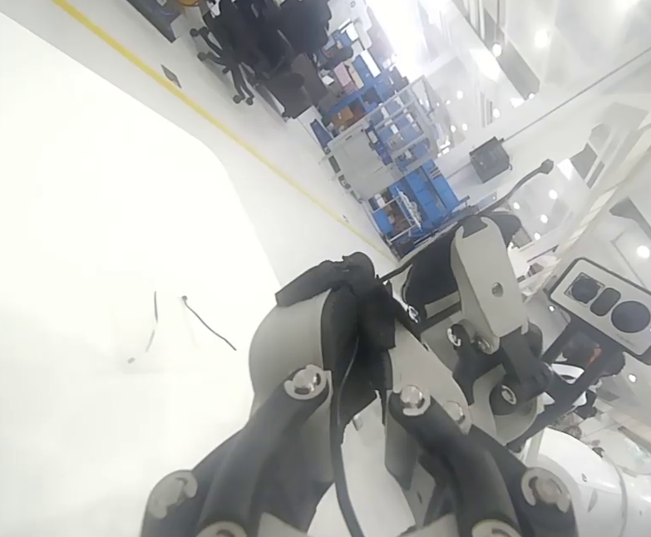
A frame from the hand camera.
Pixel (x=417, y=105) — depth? Roughly 5.477m.
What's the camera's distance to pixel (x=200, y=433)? Roughly 0.352m.
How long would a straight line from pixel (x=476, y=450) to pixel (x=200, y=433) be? Roughly 0.338m.
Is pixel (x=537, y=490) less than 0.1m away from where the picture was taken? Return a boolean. True
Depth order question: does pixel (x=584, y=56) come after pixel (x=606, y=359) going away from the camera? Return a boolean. True
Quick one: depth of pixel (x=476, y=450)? Roughly 0.071m.
